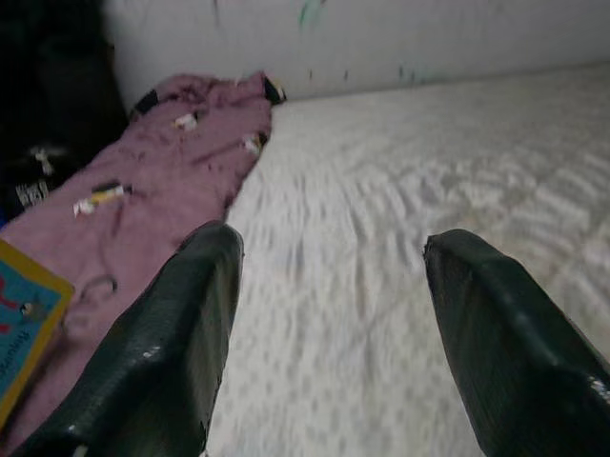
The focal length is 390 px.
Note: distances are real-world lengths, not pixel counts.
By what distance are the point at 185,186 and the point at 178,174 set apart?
0.064 metres

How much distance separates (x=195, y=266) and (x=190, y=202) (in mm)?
562

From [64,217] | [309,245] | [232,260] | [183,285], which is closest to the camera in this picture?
[183,285]

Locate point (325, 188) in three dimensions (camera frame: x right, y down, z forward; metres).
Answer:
(0.034, -0.062, 0.659)

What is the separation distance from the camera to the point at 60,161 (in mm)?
1116

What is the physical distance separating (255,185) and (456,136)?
0.429 metres

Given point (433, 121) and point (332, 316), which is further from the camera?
point (433, 121)

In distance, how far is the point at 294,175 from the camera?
0.726 meters

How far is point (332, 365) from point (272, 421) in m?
0.068

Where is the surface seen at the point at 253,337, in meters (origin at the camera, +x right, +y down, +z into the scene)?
(-0.051, 0.109, 0.372)

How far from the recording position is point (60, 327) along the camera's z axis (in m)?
0.374

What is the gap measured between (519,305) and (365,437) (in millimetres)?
249

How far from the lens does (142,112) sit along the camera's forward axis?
128.1cm

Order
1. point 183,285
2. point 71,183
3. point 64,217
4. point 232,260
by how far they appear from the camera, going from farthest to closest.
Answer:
point 71,183
point 64,217
point 232,260
point 183,285

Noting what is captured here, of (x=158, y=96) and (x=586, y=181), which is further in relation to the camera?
(x=158, y=96)

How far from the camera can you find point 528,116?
872 millimetres

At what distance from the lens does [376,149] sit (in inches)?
31.41

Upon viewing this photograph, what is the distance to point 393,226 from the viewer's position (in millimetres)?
520

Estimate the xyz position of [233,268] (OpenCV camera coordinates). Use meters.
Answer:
(-0.017, 0.010, 0.090)

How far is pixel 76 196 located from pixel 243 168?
1.073 feet

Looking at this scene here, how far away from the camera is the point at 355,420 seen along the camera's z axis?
11.21 inches

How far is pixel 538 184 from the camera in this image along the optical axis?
0.573 m

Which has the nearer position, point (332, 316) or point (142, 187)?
point (332, 316)
